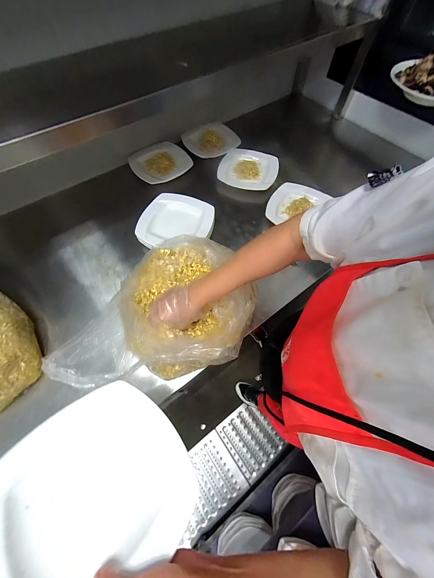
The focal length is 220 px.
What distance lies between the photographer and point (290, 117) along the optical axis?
849 mm

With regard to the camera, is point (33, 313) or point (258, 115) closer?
point (33, 313)

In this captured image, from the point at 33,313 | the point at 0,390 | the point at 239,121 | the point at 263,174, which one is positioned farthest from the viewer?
the point at 239,121

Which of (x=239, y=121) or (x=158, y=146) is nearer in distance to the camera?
(x=158, y=146)

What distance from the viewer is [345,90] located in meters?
0.765

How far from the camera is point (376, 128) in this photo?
84.5cm

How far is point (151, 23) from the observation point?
0.619m

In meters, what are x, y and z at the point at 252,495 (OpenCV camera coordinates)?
(0.145, 0.848, 0.886)

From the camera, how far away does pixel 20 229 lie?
64.8cm

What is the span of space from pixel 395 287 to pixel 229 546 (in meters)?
0.957

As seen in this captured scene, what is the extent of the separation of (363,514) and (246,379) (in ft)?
3.317

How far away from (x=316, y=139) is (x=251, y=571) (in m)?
1.174

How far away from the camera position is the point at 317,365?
0.237 m

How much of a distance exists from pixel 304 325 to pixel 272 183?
1.922ft

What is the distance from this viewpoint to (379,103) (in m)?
0.786

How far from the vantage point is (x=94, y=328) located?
0.399m

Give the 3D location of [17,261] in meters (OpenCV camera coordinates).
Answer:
(-0.611, -0.084, 0.658)

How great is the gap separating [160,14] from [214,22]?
18.7 cm

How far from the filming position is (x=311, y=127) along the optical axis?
2.810ft

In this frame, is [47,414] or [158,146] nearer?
[47,414]

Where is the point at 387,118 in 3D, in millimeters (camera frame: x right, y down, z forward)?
(644, -645, 814)

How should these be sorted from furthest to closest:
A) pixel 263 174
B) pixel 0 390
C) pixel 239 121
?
pixel 239 121 → pixel 263 174 → pixel 0 390

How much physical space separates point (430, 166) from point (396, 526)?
282 millimetres
